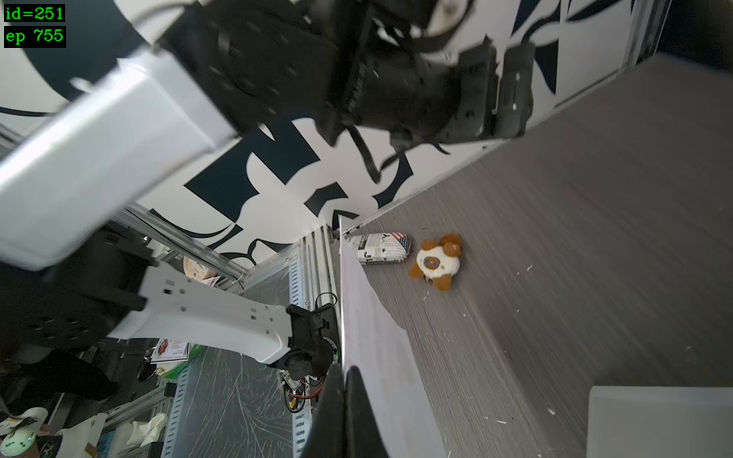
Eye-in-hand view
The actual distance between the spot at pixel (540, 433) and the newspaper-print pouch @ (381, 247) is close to 33.3 centimetres.
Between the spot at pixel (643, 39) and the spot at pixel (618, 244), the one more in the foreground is the spot at pixel (618, 244).
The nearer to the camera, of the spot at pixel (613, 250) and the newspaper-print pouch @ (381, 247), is the spot at pixel (613, 250).
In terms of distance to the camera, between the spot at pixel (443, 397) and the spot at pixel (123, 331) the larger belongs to the spot at pixel (443, 397).
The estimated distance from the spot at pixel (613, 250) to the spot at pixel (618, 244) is 1.0 centimetres.
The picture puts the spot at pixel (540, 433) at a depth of 30.4 centimetres.
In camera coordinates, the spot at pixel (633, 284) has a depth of 32.8 centimetres.
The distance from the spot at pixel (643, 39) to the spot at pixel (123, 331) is 89.0 centimetres.
